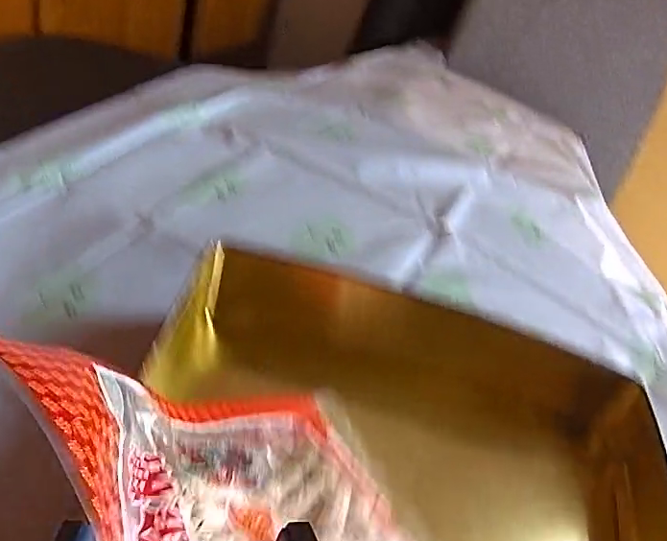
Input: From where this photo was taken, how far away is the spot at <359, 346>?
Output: 34.6 cm
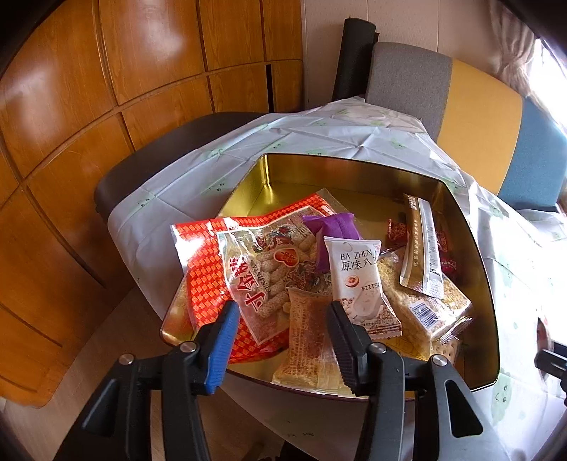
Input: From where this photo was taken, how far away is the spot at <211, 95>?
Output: 71.2 cm
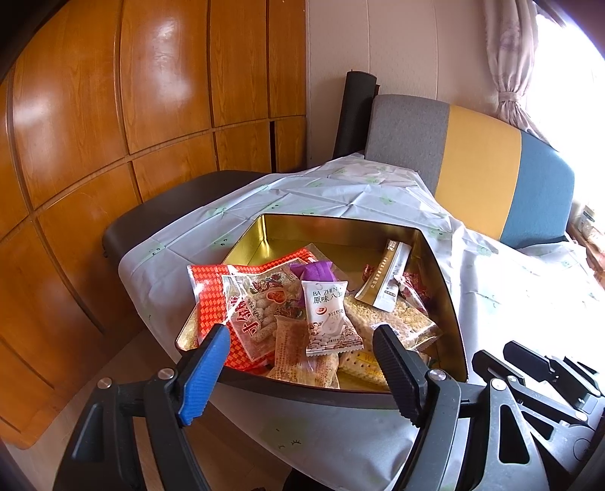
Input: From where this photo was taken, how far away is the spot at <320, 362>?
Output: 19.8 cm
